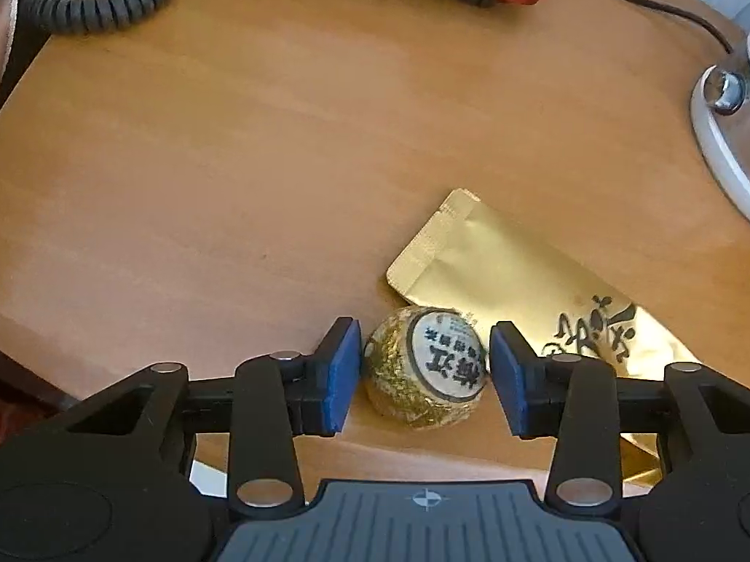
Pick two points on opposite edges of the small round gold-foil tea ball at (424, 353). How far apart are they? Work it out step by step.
Actual size ≈ 3.5 cm
Edge pixels: (424, 306), (424, 427)
Size in the image = 427 - 306 = 121 px
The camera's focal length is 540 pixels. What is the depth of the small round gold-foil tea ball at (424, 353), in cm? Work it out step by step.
Depth = focal length × actual size / size in the image = 540 × 3.5 / 121 = 15.6 cm
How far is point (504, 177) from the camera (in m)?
0.234
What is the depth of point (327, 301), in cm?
17.9
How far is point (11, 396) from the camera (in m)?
0.327
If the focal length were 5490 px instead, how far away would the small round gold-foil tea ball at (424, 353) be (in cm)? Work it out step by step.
Depth = focal length × actual size / size in the image = 5490 × 3.5 / 121 = 158.8 cm
